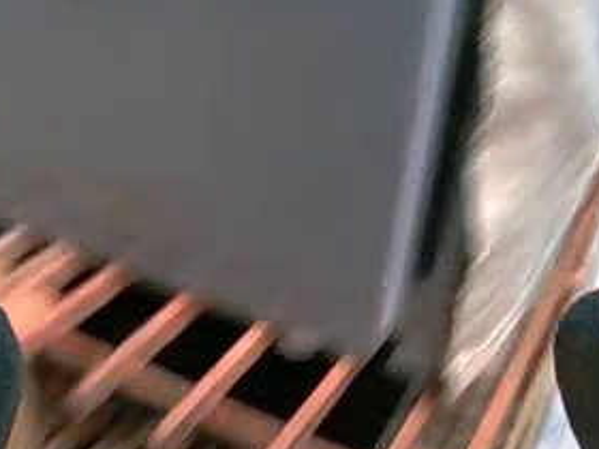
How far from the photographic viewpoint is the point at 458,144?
0.337m

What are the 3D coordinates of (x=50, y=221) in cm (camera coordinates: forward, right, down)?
(47.0, -13.7, -0.2)

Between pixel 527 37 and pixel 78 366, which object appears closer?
pixel 527 37

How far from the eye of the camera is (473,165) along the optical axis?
33.0 centimetres

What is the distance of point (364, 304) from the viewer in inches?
15.38

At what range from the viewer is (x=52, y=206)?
18.24 inches

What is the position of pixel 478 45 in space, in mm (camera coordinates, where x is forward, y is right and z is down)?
(325, 64, -64)

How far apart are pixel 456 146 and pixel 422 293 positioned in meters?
0.069

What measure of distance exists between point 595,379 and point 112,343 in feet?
1.272

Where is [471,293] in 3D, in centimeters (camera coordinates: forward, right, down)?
(35.5, 6.8, 2.8)

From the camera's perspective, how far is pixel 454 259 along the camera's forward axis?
1.158 ft

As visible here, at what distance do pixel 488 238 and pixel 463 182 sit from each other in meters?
0.025

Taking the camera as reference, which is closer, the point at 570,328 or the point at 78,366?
the point at 570,328

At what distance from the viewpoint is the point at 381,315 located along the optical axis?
15.29 inches

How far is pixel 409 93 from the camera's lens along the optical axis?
0.337 m

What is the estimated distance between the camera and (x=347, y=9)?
33.5cm

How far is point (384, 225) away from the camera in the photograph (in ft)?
1.210

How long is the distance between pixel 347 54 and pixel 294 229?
3.42 inches

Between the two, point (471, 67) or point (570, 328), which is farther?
point (471, 67)

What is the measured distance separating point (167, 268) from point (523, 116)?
194 millimetres

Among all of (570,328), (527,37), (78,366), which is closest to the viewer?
(570,328)

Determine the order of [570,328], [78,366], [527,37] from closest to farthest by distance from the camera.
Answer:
[570,328]
[527,37]
[78,366]
